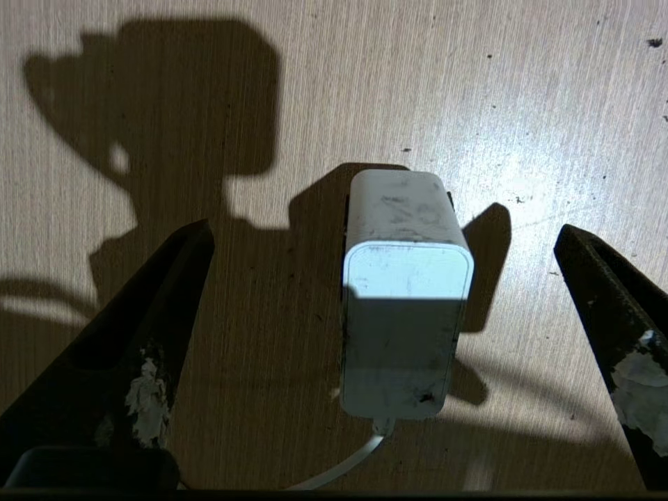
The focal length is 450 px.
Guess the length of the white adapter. Roughly 6 centimetres
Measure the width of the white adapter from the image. Roughly 3 centimetres
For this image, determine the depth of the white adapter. Roughly 10 centimetres
